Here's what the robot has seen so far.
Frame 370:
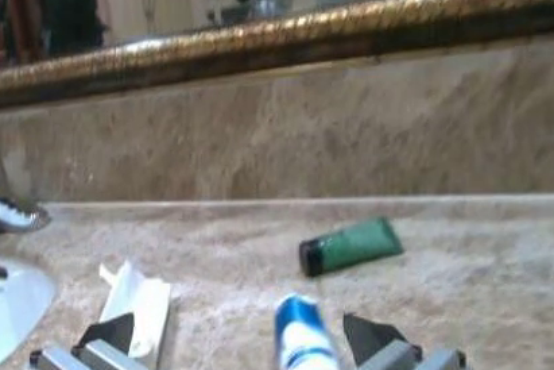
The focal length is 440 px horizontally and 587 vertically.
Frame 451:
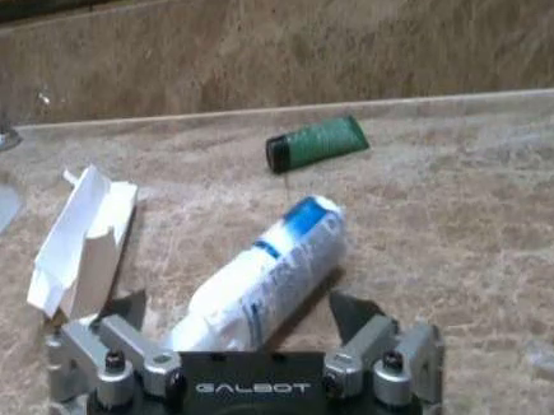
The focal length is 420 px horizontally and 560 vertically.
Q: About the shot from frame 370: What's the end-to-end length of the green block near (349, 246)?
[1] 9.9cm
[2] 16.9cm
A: [1]
